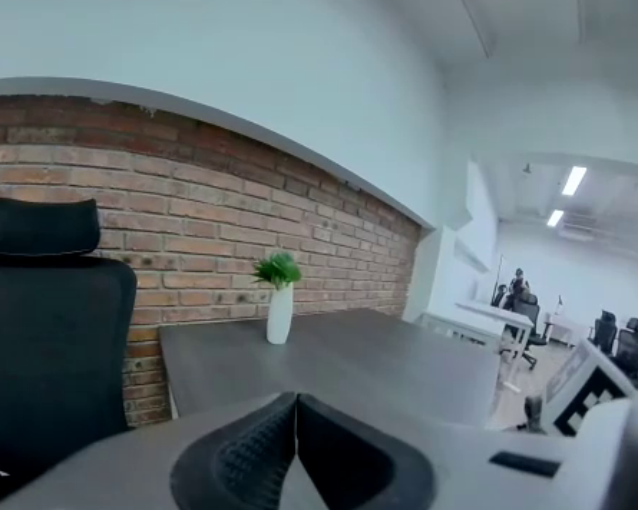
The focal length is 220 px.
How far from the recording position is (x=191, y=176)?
0.62 m

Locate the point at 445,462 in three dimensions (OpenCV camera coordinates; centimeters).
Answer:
(21.8, 32.1, 23.2)

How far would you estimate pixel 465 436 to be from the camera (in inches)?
12.01

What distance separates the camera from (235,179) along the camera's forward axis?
73.0cm

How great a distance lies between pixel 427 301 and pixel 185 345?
179.8cm

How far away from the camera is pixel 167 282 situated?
593 mm

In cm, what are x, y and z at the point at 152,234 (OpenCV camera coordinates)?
(-50.2, -7.9, 55.5)

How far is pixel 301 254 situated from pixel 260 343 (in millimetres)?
459

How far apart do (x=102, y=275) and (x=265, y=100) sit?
0.70 meters

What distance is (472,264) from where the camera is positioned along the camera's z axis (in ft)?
11.72

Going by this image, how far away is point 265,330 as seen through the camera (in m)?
0.74

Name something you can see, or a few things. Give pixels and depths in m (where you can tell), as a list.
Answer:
- black office chair [42, 337]
- slim white vase [278, 308]: 0.640 m
- red brick wall [195, 208]: 0.644 m

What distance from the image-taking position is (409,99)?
129.4 centimetres

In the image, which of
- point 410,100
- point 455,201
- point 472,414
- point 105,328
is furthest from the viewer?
point 455,201

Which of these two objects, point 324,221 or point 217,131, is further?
point 324,221

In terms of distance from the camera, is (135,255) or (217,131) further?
(217,131)

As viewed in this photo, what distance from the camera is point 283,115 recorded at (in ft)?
2.24

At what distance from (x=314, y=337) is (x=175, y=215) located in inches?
25.02
